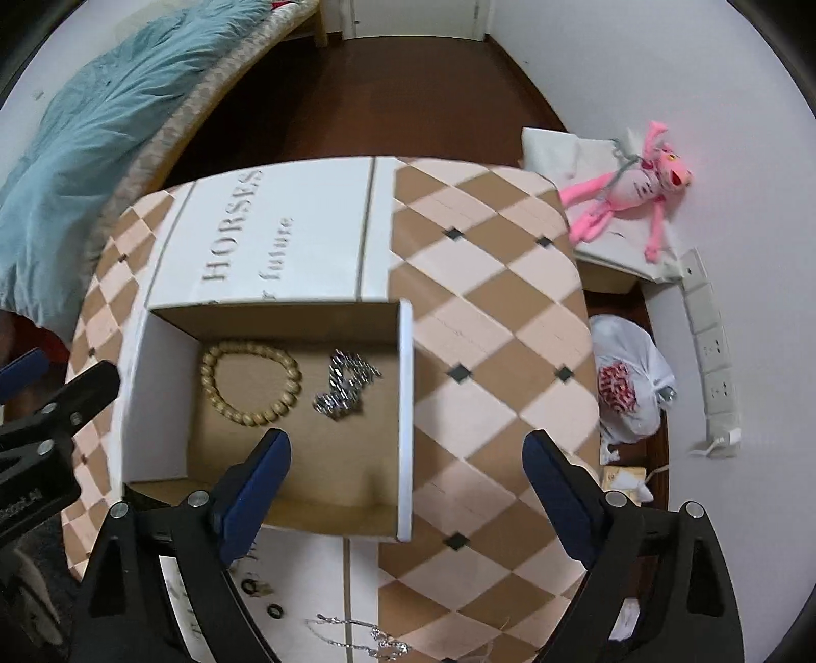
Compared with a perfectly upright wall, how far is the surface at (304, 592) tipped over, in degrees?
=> 90
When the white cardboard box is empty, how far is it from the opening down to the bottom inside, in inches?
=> 3
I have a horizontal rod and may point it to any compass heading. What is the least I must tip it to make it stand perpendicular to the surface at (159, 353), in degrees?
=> 1
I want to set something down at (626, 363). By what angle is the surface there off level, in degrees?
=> 40
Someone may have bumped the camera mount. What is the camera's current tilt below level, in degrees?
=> 70
